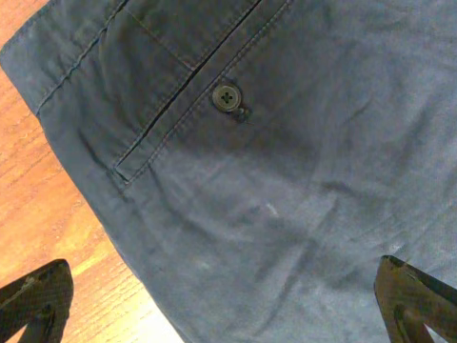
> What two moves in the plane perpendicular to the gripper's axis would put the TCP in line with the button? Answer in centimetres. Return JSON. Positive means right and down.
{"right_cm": 0.3, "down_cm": -4.0}
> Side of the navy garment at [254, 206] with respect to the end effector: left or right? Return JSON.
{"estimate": "right"}
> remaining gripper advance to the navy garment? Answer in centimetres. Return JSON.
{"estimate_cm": 7.2}
